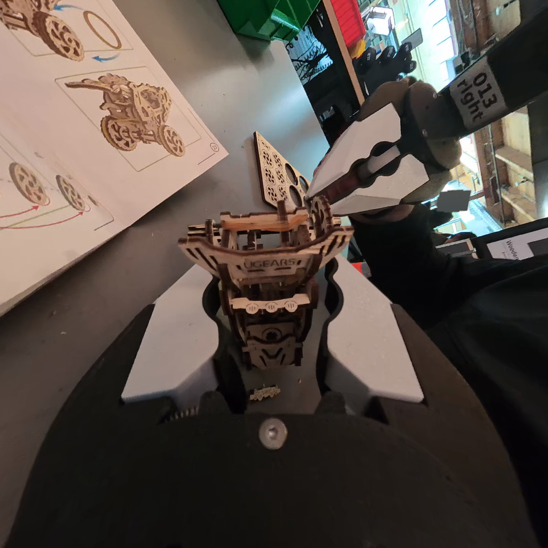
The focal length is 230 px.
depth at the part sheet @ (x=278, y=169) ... 0.285m.
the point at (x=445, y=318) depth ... 0.273m.
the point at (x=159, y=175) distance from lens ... 0.126m.
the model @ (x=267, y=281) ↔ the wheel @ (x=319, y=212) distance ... 0.052m.
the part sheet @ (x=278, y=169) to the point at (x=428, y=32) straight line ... 6.590m.
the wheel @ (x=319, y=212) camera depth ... 0.124m.
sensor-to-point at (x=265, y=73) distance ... 0.355m.
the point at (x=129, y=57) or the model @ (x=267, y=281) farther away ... The point at (x=129, y=57).
